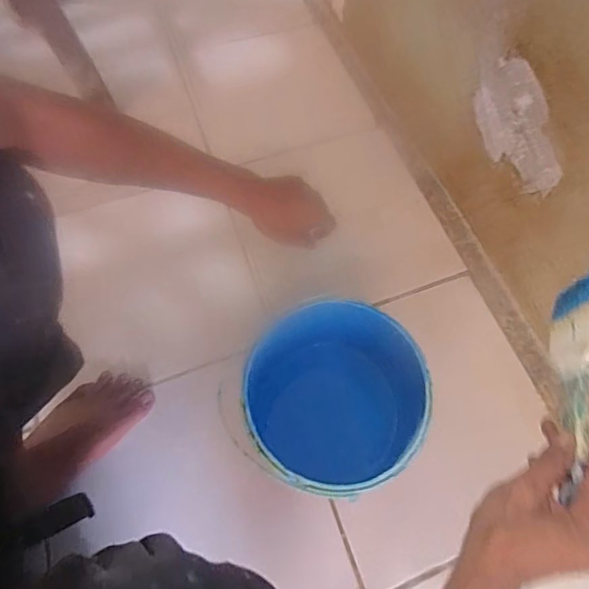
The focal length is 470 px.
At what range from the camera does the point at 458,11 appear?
59.4cm

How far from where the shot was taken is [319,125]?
0.852 metres

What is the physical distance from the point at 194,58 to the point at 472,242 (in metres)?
0.643

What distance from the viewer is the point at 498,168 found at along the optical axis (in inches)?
24.01

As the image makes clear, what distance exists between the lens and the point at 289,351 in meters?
0.526

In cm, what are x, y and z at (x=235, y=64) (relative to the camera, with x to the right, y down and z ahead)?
(-11.6, -46.2, 88.8)

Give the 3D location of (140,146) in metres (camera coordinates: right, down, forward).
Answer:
(-0.135, -0.133, 0.405)

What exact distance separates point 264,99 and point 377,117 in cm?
22.7

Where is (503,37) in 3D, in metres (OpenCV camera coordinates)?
(0.255, -0.313, 0.522)

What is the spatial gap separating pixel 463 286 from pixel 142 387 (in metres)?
0.478

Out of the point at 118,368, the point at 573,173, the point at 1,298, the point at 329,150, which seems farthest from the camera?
the point at 329,150

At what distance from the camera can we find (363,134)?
0.826 meters

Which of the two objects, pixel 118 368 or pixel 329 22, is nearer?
pixel 118 368

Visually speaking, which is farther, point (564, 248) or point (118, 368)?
point (118, 368)

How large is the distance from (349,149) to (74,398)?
0.585 metres

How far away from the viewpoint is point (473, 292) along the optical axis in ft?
2.298

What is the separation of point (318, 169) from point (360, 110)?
141 millimetres

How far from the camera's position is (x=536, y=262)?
62.4cm

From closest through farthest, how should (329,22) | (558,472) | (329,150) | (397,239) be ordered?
1. (558,472)
2. (397,239)
3. (329,150)
4. (329,22)

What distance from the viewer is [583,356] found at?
0.393 m

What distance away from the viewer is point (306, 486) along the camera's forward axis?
0.434 metres

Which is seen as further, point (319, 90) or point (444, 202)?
point (319, 90)

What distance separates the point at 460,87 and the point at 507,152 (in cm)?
14.4
